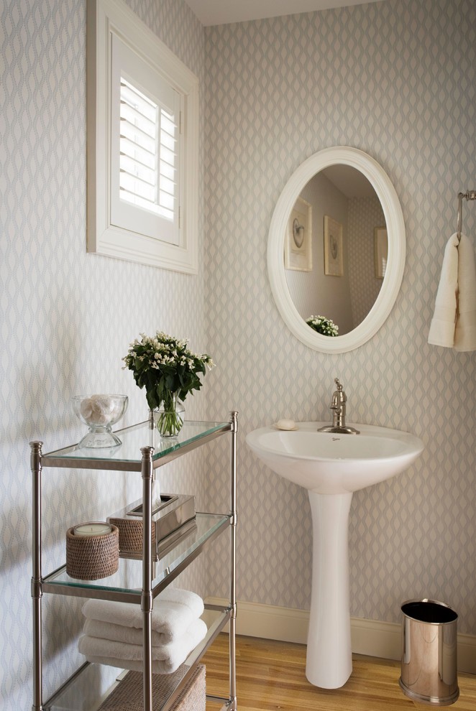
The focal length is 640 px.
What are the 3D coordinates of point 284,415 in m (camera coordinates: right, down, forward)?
(0.19, 0.25, 2.68)

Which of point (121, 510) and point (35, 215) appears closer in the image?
point (35, 215)

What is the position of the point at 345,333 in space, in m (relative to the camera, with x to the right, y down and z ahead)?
(0.43, -0.09, 2.58)

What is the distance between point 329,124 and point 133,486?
1.62m

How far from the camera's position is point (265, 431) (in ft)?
8.21

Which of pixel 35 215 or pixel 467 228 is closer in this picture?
pixel 35 215

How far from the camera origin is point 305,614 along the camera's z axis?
266cm

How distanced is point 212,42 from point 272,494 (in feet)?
6.37

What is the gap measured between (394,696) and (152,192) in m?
1.97

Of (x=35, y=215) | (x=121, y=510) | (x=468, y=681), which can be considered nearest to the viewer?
(x=35, y=215)

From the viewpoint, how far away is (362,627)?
2580 mm

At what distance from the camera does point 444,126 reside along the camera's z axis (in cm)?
244

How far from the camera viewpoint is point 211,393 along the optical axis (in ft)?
9.11

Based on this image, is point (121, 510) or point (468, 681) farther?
point (468, 681)

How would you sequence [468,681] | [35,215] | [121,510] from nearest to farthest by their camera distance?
[35,215], [121,510], [468,681]

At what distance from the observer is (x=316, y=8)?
8.42ft

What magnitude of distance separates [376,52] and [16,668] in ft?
7.99

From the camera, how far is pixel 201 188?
272 centimetres

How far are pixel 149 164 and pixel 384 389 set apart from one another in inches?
48.8

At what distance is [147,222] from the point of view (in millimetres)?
2162

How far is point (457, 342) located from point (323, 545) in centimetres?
88

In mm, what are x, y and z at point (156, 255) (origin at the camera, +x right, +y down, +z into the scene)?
(-284, -350, 2227)

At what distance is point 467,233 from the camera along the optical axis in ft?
7.96
